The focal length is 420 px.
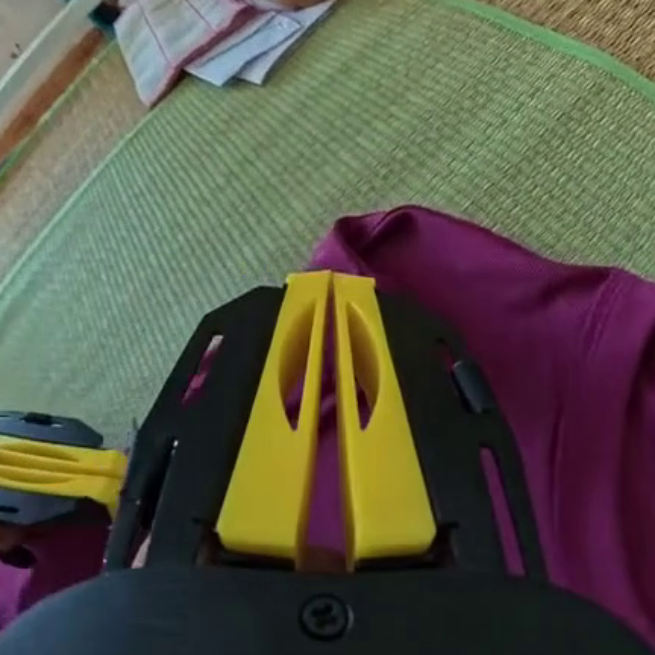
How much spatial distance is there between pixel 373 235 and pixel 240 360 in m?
0.166

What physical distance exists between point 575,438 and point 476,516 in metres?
0.139

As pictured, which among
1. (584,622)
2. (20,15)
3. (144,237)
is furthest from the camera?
(20,15)

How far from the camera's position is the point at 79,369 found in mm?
349

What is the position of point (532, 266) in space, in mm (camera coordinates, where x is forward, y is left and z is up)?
(191, -100, 29)

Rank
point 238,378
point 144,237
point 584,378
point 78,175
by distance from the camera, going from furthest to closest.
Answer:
point 78,175 → point 144,237 → point 584,378 → point 238,378

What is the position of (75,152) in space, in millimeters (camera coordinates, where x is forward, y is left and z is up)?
(493, 353, 236)

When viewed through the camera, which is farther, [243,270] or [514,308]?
[243,270]

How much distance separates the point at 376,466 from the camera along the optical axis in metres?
0.072

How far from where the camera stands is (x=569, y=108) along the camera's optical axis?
0.212 meters

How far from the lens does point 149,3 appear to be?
51.3 centimetres

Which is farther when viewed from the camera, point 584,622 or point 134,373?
point 134,373

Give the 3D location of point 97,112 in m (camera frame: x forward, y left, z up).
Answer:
(0.499, 0.329, 0.298)

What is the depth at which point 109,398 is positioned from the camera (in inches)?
12.68

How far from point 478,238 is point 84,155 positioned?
1.689 feet

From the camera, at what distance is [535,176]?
0.706 ft

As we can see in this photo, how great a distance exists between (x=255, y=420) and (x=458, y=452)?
0.125 feet

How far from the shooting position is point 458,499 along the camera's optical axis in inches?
2.63

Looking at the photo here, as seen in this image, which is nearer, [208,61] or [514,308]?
[514,308]

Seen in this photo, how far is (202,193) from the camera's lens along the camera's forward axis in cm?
34.0

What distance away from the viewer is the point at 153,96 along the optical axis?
16.63 inches

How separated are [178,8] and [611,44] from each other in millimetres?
547

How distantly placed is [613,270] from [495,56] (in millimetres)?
183
